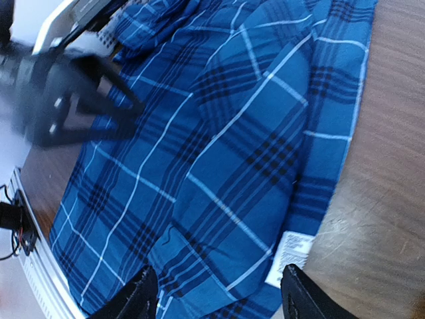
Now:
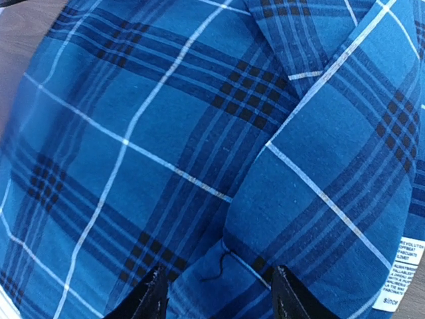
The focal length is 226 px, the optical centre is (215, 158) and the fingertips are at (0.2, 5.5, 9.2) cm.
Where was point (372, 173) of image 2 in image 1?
[243, 184]
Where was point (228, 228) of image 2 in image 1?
[173, 215]
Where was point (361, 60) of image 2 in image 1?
[246, 119]
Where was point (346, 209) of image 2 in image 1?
[230, 206]
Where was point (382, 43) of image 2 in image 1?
[263, 103]
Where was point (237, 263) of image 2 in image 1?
[177, 234]
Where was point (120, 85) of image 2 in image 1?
[136, 148]
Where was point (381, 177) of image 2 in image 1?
[250, 187]
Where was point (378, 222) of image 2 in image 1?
[250, 215]
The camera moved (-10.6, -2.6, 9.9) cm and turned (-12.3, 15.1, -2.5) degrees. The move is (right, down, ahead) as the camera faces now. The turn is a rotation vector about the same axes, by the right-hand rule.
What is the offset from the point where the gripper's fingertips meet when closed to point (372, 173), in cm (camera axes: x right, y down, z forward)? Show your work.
In image 1: (243, 184)
Lens distortion: too large to triangulate
Estimated depth ~ 9.5 cm
Right of the camera ~ 7.9 cm
Down from the camera ~ 0.8 cm
Offset = (right, down, depth) - fingertips = (7.9, 0.8, 9.5) - (0.2, 5.5, 9.2) = (7.7, -4.7, 0.3) cm
Between the fingers? no
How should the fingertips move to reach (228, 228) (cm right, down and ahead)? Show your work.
In image 1: (173, 215)
Lens distortion: small
Corrected for the turn = (173, 215) rotated by (12.3, -15.1, 2.5) degrees = (107, 165)
Shift in x = 107 - 228 = -121 px
Pixels from centre = 107 - 215 = -108 px
Depth = (focal length * move right - pixels from centre * move ahead) / shift = (226 * (-10.6) - (-108) * 9.9) / (-121) = (-2395.6 - (-1069.2)) / (-121) = -1326.4 / (-121) = 11.0 cm
Right of the camera = (x - centre x) * depth / focal length = (228 - 215) * 11.0 / 226 = 0.6 cm
Down from the camera = (y - centre y) * depth / focal length = (228 - 158) * 11.0 / 226 = 3.4 cm
Offset = (right, down, depth) - fingertips = (0.6, 3.4, 11.0) - (0.2, 5.5, 9.2) = (0.4, -2.1, 1.8) cm
Between the fingers? no
